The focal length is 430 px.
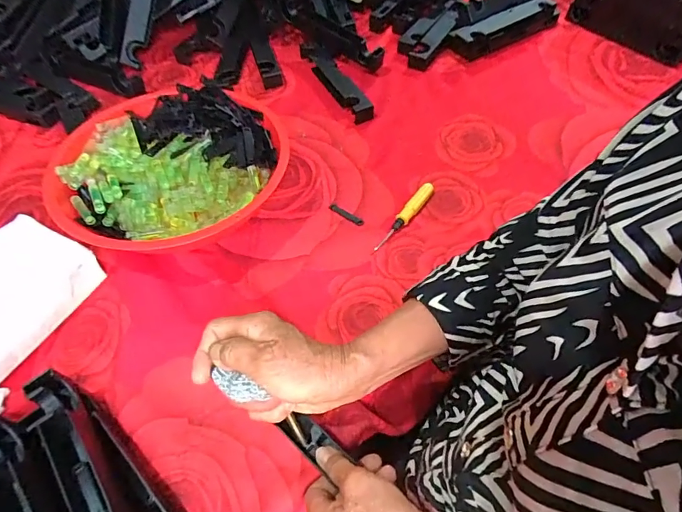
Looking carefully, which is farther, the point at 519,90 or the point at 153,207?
the point at 519,90

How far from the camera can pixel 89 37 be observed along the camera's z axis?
0.716m

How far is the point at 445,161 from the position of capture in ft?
1.870

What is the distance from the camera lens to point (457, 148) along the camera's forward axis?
0.584 meters

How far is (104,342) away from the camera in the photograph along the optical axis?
41.0cm

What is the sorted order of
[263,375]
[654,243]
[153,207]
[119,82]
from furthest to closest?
1. [119,82]
2. [153,207]
3. [263,375]
4. [654,243]

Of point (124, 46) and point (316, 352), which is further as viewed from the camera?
point (124, 46)

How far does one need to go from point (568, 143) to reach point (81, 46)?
0.777 metres

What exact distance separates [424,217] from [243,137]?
23.4 centimetres

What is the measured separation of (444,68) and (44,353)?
0.653m

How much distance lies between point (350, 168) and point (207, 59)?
367 mm

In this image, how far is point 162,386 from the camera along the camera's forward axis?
0.381 metres

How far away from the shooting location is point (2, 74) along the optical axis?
2.192 ft

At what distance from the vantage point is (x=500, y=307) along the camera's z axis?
0.353m

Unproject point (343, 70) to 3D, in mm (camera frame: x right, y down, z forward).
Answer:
(4, -294, 680)

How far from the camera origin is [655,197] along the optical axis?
0.223 meters

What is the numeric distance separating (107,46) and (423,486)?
753mm

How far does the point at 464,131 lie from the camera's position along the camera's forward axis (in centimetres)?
59.9

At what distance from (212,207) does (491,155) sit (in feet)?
1.205

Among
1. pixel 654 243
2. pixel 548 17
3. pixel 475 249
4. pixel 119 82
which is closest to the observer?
pixel 654 243

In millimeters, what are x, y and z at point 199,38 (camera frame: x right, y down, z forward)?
(-242, -371, 732)

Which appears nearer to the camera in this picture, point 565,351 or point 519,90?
point 565,351

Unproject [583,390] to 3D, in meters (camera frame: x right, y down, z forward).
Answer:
(0.116, 0.065, 0.206)
